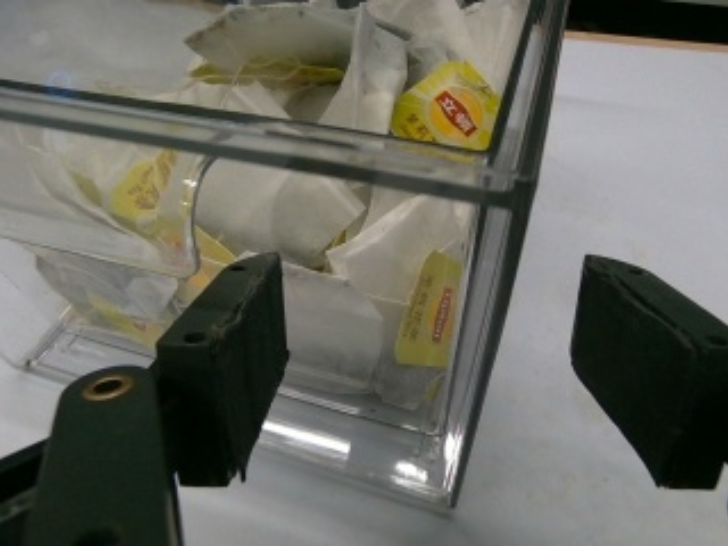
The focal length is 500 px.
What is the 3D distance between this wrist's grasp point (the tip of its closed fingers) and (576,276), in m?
0.103

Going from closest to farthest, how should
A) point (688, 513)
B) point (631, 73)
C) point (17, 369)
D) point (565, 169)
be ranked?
point (688, 513), point (17, 369), point (565, 169), point (631, 73)

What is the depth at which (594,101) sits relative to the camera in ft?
0.899

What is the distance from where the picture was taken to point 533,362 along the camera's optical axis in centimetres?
16.5

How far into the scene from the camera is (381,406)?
15.7 centimetres

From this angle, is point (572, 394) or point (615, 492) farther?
point (572, 394)

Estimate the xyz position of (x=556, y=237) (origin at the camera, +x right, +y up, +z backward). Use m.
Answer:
(0.081, 0.015, -0.204)

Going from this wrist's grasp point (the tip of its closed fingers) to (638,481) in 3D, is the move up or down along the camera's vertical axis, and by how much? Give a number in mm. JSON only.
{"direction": "down", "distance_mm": 53}

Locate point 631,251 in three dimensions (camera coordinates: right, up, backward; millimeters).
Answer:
(109, 9, -196)

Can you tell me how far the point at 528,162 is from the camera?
0.055 meters

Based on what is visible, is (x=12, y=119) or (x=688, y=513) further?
(x=688, y=513)

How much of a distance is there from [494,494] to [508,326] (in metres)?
0.059

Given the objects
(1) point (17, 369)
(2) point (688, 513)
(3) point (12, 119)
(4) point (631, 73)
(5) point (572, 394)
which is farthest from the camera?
(4) point (631, 73)

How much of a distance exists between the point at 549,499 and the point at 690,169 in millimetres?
179

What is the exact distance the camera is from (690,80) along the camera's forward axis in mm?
283

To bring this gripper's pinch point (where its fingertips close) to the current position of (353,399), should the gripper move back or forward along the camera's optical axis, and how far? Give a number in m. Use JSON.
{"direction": "forward", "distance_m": 0.048}

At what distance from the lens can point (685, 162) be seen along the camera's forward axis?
0.759ft

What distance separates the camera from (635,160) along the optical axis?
0.773 feet

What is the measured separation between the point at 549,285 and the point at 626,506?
0.265 ft

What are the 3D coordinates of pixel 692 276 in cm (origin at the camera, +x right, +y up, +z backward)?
(12.8, -0.1, -18.5)

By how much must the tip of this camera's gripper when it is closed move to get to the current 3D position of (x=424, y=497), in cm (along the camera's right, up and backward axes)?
(0.2, -5.7, -2.7)

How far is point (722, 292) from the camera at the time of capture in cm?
17.9

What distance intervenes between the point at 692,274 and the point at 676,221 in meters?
0.030

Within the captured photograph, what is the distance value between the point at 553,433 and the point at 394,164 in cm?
12.3

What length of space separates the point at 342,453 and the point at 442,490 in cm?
3.1

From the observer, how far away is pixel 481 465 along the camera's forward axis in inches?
5.66

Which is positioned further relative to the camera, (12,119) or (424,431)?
(424,431)
